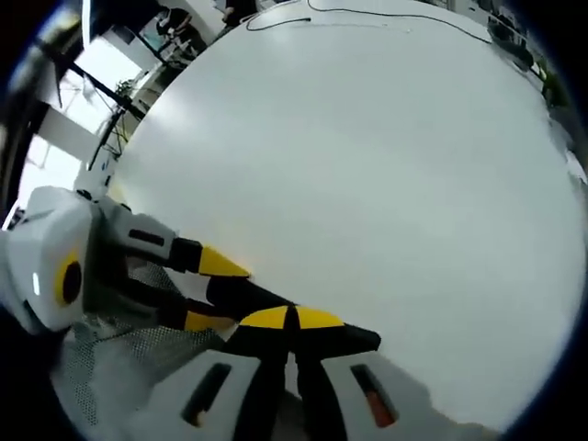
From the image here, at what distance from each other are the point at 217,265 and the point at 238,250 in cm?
4.6

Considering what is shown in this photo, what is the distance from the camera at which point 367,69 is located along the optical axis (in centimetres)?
17.3

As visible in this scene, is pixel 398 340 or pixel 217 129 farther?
pixel 217 129

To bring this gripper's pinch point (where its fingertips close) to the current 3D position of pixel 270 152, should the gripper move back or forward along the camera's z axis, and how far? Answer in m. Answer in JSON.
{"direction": "forward", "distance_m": 0.045}

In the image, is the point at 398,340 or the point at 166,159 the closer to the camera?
the point at 398,340

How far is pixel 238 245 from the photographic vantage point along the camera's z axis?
14.9 cm

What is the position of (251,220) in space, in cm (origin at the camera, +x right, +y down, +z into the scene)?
(-3.3, 0.0, 15.3)

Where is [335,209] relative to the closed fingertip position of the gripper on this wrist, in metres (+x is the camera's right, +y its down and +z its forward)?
(0.018, -0.063, 0.002)

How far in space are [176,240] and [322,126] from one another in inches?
5.96

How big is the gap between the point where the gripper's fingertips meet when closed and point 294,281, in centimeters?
2.0

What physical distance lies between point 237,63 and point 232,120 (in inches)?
8.77

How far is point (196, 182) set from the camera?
20.2 cm

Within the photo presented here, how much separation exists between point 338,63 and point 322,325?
0.953 ft

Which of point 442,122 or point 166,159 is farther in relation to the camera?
point 166,159

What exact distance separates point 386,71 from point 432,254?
0.712 ft

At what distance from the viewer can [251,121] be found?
0.20 m

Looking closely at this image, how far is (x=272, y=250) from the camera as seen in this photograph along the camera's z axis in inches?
5.38

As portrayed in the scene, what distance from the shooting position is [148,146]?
1.075 ft

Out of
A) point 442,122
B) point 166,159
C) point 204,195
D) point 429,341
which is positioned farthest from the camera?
point 166,159

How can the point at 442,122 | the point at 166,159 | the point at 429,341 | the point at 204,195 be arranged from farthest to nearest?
the point at 166,159 → the point at 204,195 → the point at 442,122 → the point at 429,341

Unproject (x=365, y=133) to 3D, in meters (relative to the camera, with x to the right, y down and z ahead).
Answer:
(0.062, -0.075, 0.144)

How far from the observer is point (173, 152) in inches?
10.14

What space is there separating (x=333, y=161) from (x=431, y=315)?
0.13m

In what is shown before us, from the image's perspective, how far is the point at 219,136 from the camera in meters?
0.22

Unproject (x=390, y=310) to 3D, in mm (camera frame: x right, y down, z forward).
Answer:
(57, 53, 95)

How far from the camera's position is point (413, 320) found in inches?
3.44

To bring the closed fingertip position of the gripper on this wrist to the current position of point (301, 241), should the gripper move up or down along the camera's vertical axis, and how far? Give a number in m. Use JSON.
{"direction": "up", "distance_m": 0.042}
